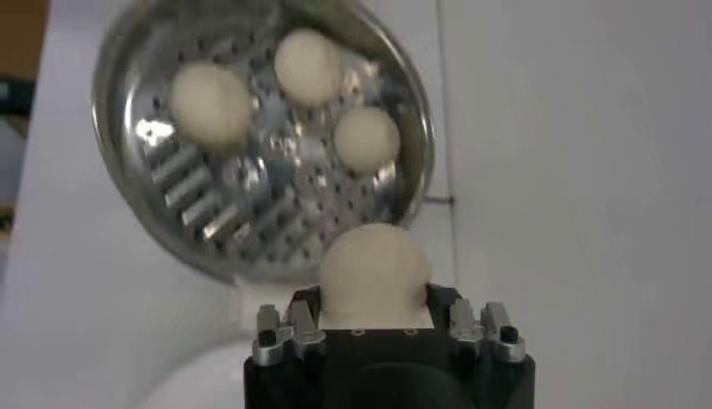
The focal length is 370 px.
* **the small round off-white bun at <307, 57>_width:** 7 cm
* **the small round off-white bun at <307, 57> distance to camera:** 37 cm
